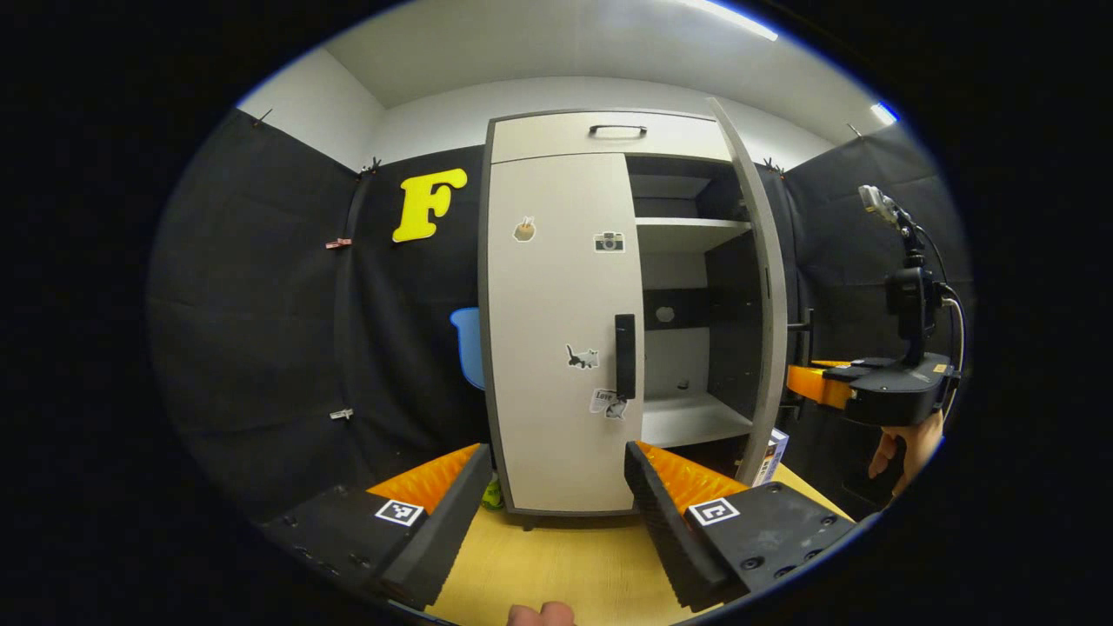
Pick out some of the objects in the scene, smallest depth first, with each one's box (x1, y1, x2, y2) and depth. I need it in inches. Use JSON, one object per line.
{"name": "white cabinet", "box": [479, 110, 787, 515], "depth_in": 16.8}
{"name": "green object", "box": [482, 475, 504, 510], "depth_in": 23.2}
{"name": "yellow letter F", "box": [392, 168, 467, 243], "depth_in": 34.3}

